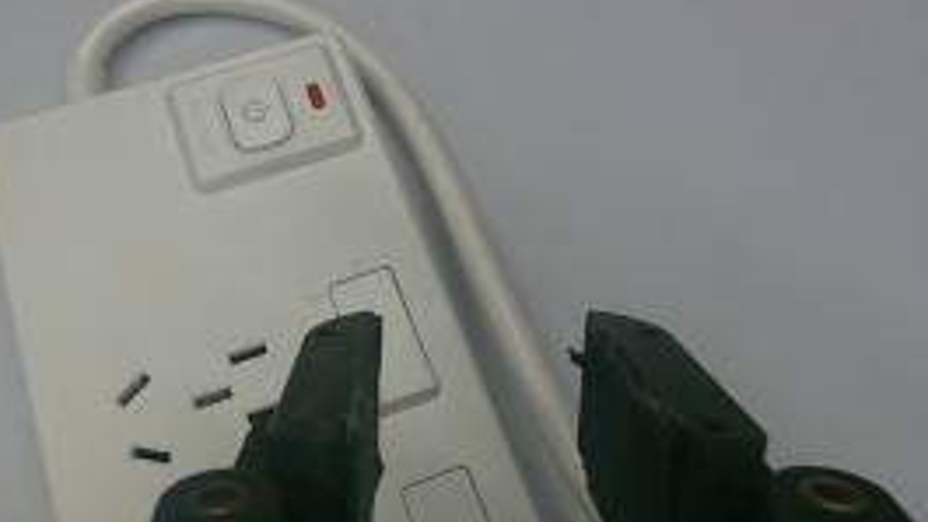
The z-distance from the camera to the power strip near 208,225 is 163 mm.
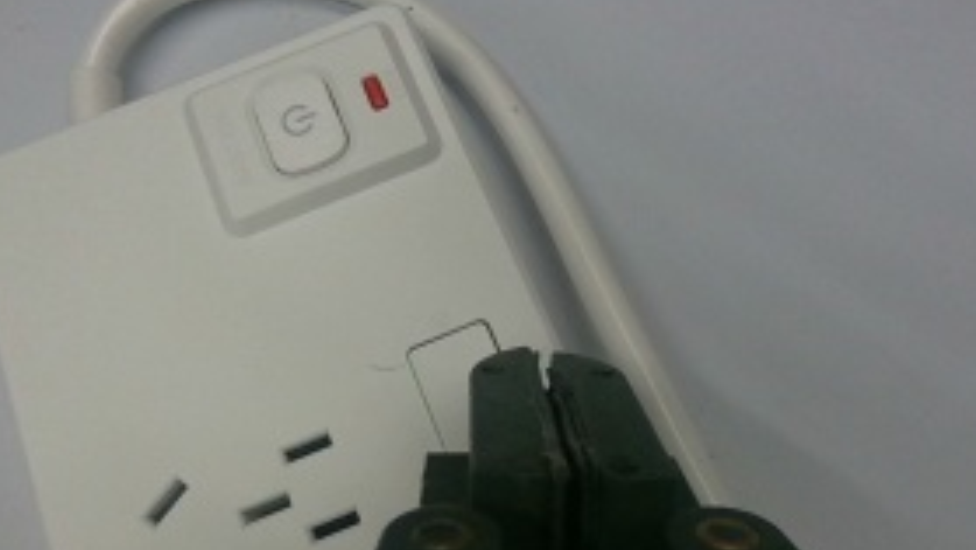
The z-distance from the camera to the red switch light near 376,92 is 128 mm.
